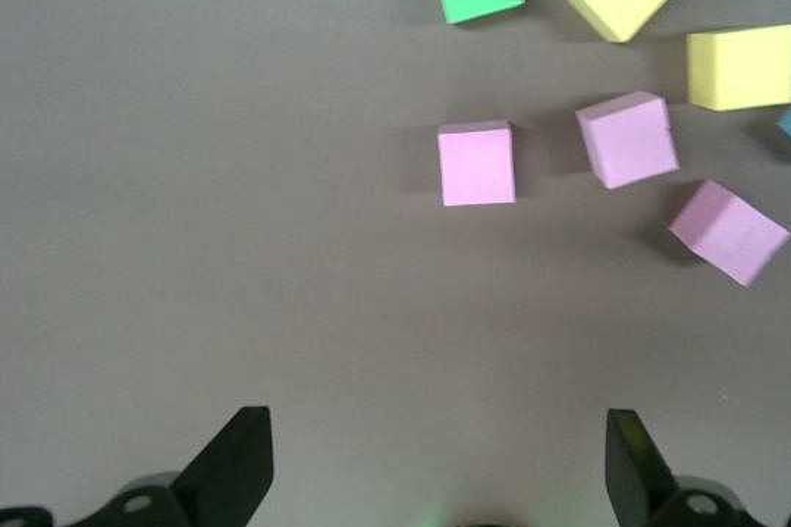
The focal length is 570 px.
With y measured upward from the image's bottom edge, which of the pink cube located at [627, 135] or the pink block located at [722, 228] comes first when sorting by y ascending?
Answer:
The pink block.
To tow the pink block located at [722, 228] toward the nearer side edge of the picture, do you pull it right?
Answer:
Yes.
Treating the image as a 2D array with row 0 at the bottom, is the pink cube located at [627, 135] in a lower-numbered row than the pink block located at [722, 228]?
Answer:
No.
